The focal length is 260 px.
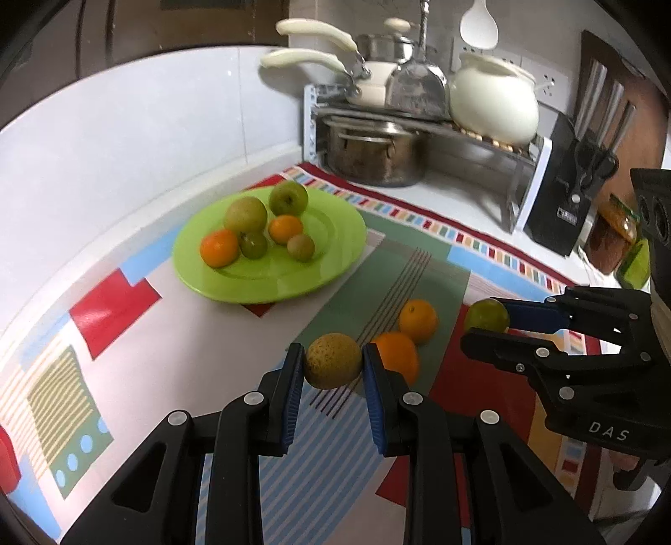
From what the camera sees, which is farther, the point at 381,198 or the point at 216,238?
the point at 381,198

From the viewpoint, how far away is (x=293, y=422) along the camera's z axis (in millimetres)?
81

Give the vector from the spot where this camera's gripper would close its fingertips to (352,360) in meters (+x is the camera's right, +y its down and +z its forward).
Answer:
(0.009, -0.002, -0.023)

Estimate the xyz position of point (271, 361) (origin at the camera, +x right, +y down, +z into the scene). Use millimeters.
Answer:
(-46, 58, 184)

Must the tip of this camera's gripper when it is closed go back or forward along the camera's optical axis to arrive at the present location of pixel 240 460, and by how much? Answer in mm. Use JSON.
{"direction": "back", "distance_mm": 79}

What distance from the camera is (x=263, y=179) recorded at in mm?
381

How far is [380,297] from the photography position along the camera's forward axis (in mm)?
233

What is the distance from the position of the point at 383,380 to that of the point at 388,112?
1.243 ft

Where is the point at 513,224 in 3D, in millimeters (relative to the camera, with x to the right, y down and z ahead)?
(290, -96, 331)

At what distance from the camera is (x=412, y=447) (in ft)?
0.209

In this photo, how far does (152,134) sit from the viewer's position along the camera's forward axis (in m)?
0.209

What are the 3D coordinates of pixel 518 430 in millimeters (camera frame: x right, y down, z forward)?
(144, 114, 137)

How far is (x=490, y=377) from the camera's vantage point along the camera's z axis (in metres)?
0.174

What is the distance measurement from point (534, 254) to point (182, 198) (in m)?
0.513

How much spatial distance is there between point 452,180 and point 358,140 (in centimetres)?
24.6

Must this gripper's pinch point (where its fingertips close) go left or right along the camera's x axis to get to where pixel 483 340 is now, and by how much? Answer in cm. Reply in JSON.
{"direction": "right", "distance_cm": 7.8}

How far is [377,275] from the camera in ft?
0.832

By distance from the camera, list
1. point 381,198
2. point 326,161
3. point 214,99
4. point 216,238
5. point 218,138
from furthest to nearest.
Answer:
1. point 326,161
2. point 381,198
3. point 218,138
4. point 214,99
5. point 216,238

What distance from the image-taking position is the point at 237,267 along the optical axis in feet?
0.812

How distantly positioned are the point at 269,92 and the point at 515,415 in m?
0.514

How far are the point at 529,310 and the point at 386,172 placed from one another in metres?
0.335

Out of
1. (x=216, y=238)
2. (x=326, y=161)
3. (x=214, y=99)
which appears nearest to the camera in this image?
(x=216, y=238)

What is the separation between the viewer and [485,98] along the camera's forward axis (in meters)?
0.231

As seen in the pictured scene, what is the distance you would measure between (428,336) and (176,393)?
7.82 inches

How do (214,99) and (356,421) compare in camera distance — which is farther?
(214,99)

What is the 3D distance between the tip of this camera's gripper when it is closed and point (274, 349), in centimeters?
7.8

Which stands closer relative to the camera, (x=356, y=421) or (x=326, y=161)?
(x=356, y=421)
